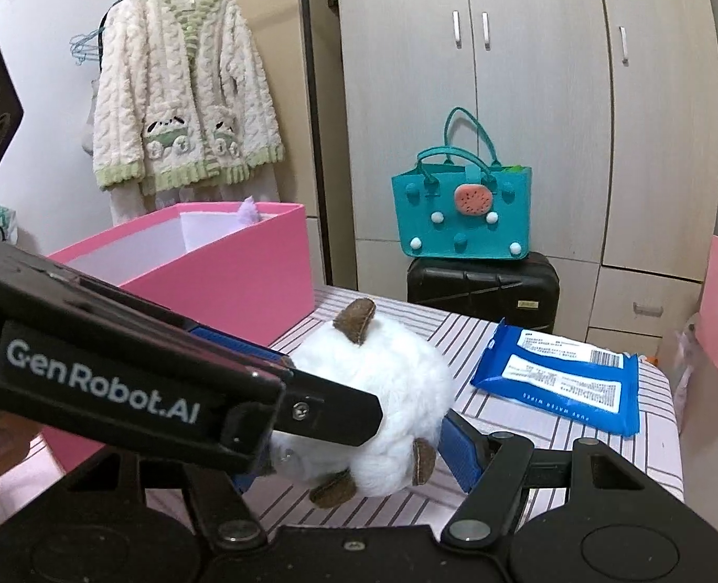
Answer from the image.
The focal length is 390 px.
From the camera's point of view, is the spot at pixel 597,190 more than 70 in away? no
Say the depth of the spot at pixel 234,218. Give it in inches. about 15.8 in
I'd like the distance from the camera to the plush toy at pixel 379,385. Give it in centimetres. about 12.4 cm
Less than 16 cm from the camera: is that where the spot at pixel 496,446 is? yes
